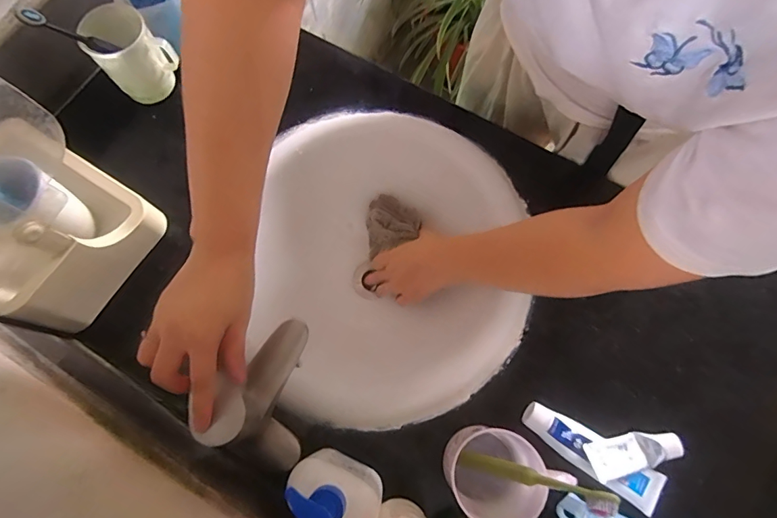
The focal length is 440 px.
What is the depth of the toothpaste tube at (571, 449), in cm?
47.5
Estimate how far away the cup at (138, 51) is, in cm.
59.1
